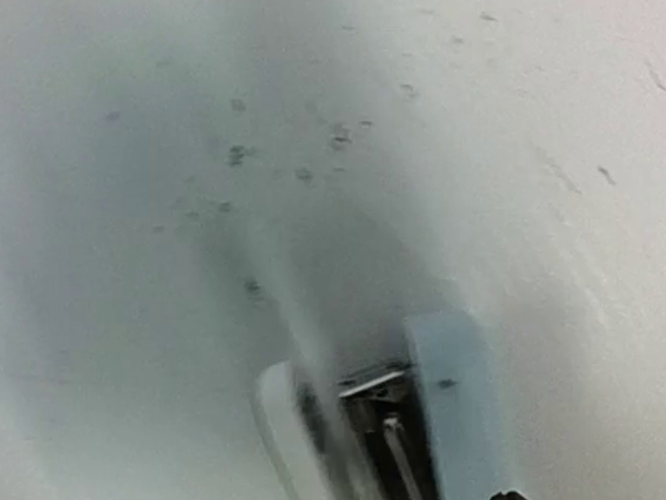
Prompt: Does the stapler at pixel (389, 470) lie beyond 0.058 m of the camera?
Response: Yes

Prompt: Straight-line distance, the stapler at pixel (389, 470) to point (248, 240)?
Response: About 0.065 m

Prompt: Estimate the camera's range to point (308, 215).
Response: About 0.141 m

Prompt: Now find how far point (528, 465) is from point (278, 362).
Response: About 0.072 m

